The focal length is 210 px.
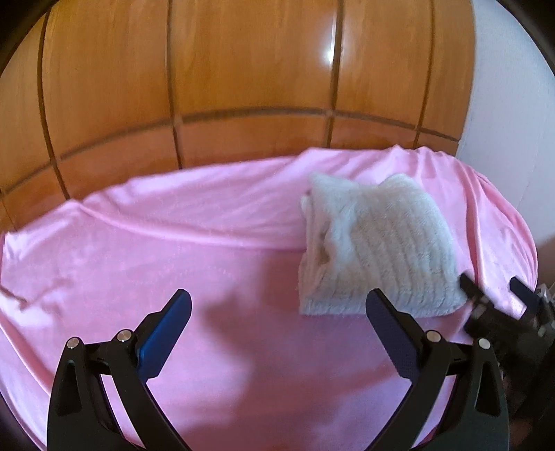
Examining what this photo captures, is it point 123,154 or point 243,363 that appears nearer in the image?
point 243,363

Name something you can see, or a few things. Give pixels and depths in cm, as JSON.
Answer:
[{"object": "pink blanket", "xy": [173, 243], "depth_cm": 28.7}, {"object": "white ribbed knit garment", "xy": [378, 250], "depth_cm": 20.7}]

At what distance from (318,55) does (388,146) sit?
36.8 centimetres

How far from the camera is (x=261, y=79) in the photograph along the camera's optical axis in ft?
1.244

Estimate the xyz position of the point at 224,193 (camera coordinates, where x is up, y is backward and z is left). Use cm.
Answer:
(7.0, -37.6, 9.6)

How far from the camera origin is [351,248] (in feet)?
0.686

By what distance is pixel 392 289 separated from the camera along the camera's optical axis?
17.5cm

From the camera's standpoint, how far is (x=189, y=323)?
0.669 feet

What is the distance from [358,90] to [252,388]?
24.85 inches

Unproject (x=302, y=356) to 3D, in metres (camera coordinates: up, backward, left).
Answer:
(-0.123, -0.186, -0.026)

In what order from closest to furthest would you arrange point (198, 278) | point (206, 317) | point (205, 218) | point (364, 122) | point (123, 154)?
point (206, 317)
point (198, 278)
point (205, 218)
point (123, 154)
point (364, 122)

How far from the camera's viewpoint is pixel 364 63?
1.257 ft

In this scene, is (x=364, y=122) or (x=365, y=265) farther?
(x=364, y=122)

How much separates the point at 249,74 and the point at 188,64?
0.443 ft

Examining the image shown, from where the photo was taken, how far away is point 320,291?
172 mm

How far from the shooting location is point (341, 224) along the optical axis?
0.743ft

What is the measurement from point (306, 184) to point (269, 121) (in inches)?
7.33

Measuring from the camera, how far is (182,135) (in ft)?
1.371
